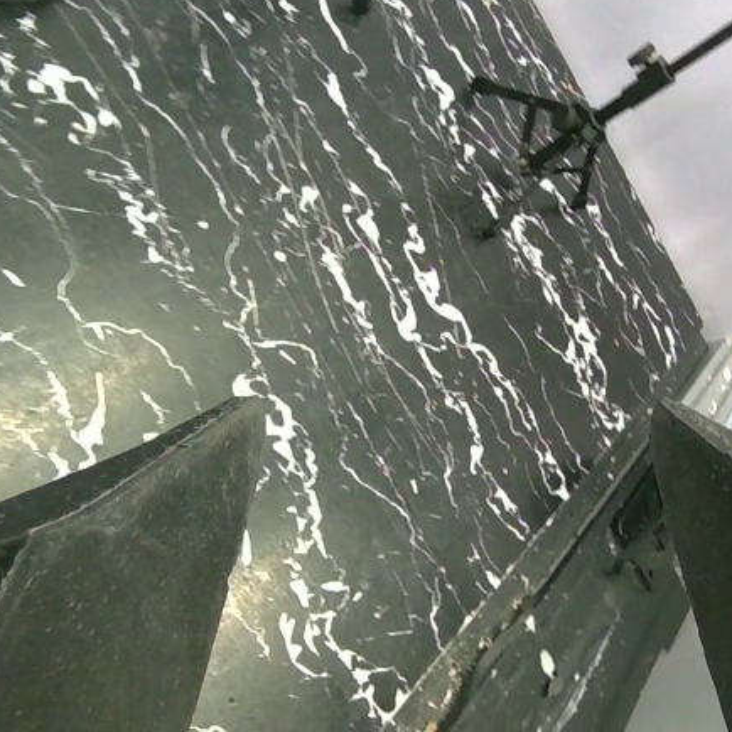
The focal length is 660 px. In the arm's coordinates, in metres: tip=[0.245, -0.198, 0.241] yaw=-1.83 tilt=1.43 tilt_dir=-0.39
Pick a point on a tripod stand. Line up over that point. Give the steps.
Tripod stand: pixel (581, 123)
Spot straight below the gripper: (117, 549)
Error right in the image ≈ 0.240 m
Error up in the image ≈ 0.355 m
Image right, in the arm's axes = (cos(yaw), sin(yaw)) = (cos(-1.83), sin(-1.83)) = (-0.256, -0.967)
Image up, in the arm's axes = (-sin(yaw), cos(yaw)) = (0.967, -0.256)
Move = error right · image right + error up · image up = 0.240 · (-0.256, -0.967) + 0.355 · (0.967, -0.256) = (0.282, -0.323) m
New position = tip + move = (0.245, -0.198) + (0.282, -0.323) = (0.527, -0.521) m
Distance to move = √(0.282² + (-0.323)²) = 0.429 m
Already lined up (within 0.02 m)? 0.429 ≥ 0.02, so no
